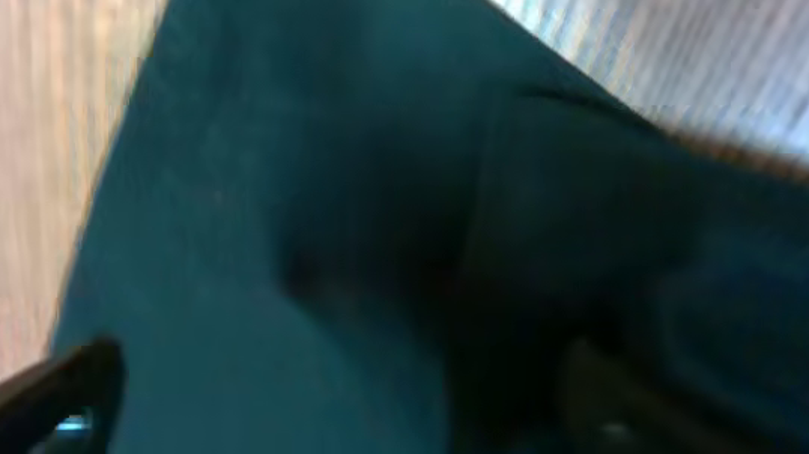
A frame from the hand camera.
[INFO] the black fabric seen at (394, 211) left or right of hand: right
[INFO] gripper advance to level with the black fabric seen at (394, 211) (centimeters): 4.2
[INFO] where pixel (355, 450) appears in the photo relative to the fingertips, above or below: below
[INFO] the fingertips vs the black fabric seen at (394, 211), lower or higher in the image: lower
